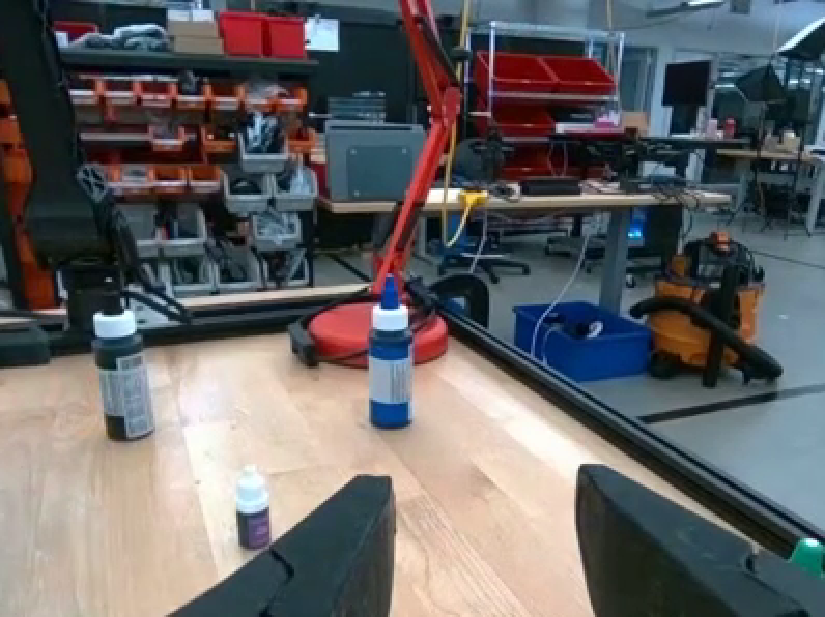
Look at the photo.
Hauling the round cap seen at (112,324) over to the green cap seen at (813,549), which side of the round cap seen at (112,324) is the leading side, right or left? Answer in JSON.
Answer: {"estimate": "right"}
Turning the camera which way, left or right, would succeed in moving the green cap seen at (813,549) toward the centre of the frame? Answer in JSON.
Answer: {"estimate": "right"}
For a person facing the camera, which one is on their left, the round cap seen at (112,324) or the small bottle seen at (392,338)? Answer in JSON.
Answer: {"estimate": "the small bottle"}
